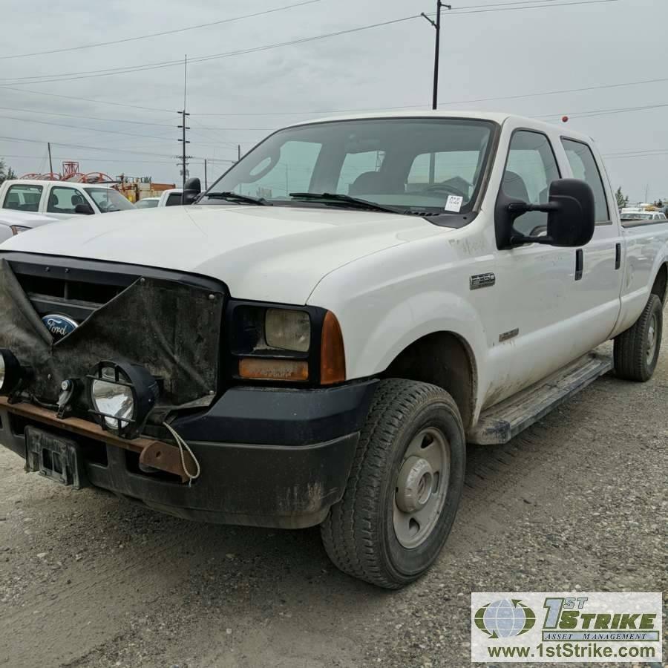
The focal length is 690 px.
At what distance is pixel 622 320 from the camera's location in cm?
532

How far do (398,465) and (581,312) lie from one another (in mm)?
2284

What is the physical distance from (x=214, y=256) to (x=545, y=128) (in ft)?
8.71

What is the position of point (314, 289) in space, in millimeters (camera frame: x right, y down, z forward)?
(-66, -149, 2338)

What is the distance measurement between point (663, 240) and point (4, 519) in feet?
18.3

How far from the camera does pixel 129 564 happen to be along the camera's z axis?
10.1 feet

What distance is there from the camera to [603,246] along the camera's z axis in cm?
462

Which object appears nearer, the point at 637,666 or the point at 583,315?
the point at 637,666

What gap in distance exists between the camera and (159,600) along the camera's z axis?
2799 mm

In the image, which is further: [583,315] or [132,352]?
[583,315]

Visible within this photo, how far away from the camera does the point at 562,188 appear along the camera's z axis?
10.3 ft

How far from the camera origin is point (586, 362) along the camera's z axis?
17.1 feet

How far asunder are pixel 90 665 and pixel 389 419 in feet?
4.44

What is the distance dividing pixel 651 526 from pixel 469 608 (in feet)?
4.24

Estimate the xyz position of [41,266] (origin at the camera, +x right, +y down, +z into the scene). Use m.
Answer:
(-1.16, -0.27, 2.74)

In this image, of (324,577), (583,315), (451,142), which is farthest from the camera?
(583,315)

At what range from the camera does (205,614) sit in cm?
272

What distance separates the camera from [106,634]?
2.58 m

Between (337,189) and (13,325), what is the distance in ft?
5.81

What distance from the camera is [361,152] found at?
3859mm

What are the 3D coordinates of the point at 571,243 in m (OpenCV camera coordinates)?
(1.09, -0.42, 3.19)

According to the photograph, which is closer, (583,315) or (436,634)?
(436,634)

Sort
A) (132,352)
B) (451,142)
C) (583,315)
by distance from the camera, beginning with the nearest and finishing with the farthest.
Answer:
1. (132,352)
2. (451,142)
3. (583,315)
